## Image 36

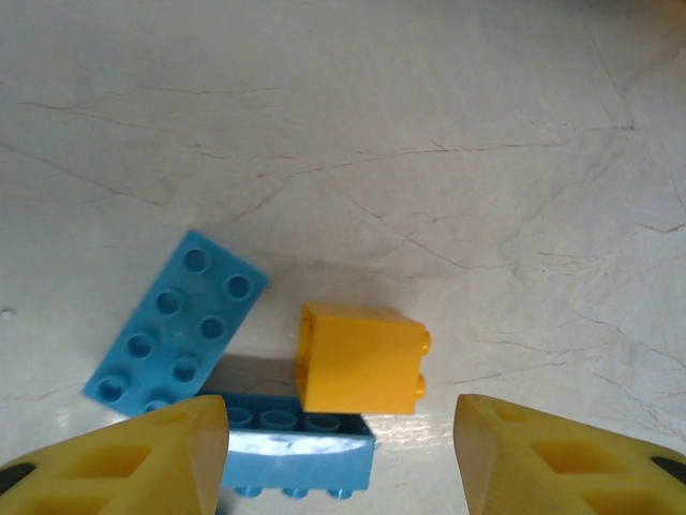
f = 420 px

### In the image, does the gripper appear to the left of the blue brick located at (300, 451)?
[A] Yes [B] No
B

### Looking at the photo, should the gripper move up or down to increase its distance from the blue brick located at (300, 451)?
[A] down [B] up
B

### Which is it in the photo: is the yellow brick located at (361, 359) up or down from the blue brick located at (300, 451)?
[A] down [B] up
B

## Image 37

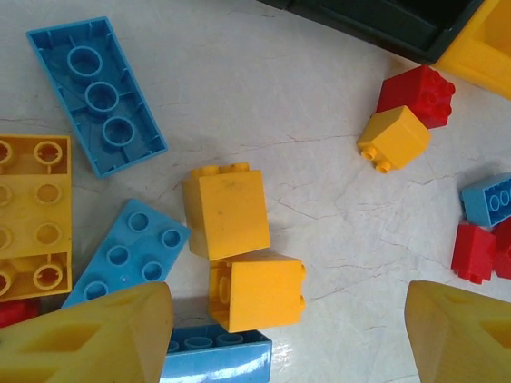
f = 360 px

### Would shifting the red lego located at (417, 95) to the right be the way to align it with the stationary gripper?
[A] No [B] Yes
A

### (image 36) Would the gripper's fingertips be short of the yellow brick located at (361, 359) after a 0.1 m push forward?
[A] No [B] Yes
A

